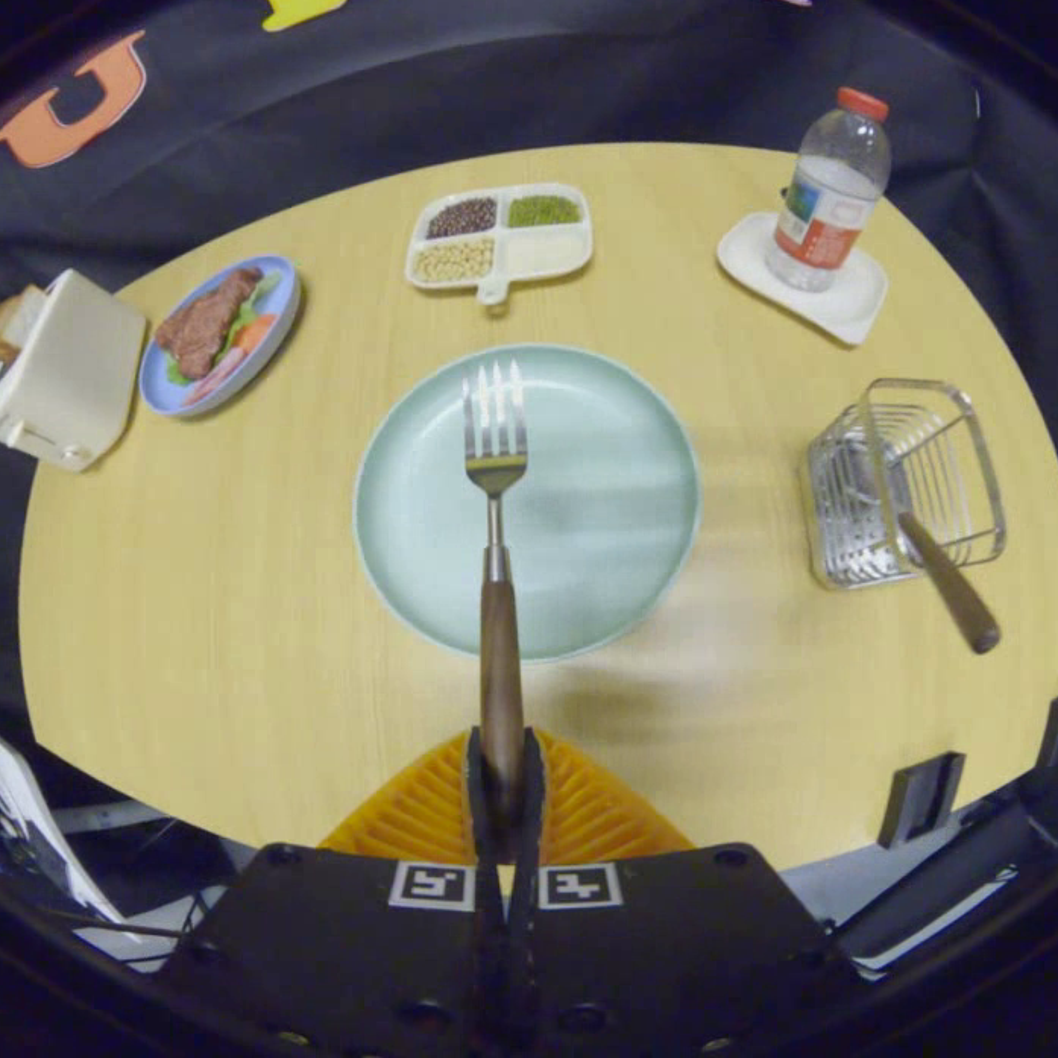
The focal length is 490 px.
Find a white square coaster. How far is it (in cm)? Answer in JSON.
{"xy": [806, 287], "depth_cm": 29.3}
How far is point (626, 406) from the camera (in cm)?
28.5
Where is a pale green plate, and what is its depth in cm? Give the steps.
Location: (601, 512)
Opposite edges: (357, 476), (697, 526)
Size in the image = sqrt((697 - 357)**2 + (526 - 476)**2) = 344 px
Real size ~ 19.9 cm
Distance = focal length * real size / size in the image = 490 * 19.9 / 344 = 28.3 cm
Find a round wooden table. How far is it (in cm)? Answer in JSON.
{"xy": [220, 618], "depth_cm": 29.6}
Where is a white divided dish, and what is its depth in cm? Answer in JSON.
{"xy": [501, 242], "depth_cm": 33.9}
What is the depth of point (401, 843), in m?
0.078
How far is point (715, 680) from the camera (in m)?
0.243
